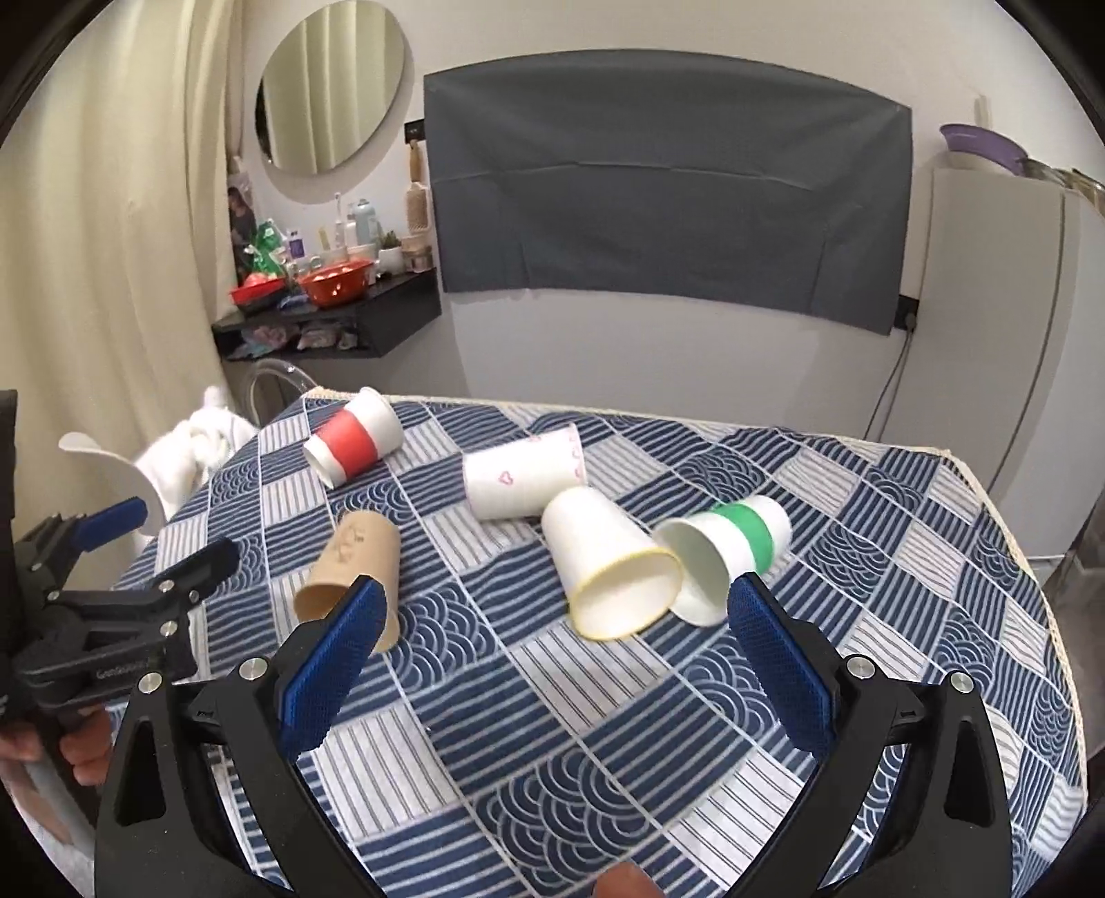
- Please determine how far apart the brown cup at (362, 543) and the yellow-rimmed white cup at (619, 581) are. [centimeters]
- About 16.8 centimeters apart.
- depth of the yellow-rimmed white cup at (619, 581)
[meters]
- The yellow-rimmed white cup at (619, 581) sits about 0.263 meters away.
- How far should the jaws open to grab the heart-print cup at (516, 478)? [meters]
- Roughly 0.059 meters.
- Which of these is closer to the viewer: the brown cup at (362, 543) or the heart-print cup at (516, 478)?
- The brown cup is closest.
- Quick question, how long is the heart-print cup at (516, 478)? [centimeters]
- Best guess, 9.1 centimeters.
